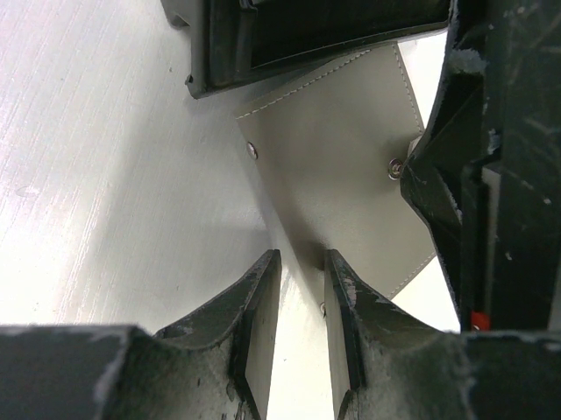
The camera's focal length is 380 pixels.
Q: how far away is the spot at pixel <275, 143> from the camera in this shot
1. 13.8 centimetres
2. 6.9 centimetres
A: 1
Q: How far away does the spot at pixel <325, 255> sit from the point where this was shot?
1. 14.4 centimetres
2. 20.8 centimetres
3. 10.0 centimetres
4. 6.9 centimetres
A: 1
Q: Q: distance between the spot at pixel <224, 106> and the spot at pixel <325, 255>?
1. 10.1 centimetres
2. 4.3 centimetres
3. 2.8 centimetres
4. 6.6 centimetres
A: 4
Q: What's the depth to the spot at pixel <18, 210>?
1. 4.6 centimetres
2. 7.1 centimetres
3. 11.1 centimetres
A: 3
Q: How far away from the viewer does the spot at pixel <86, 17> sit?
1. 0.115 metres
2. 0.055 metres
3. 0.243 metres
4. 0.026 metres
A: 1
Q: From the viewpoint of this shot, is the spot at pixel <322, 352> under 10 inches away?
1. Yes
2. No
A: 1
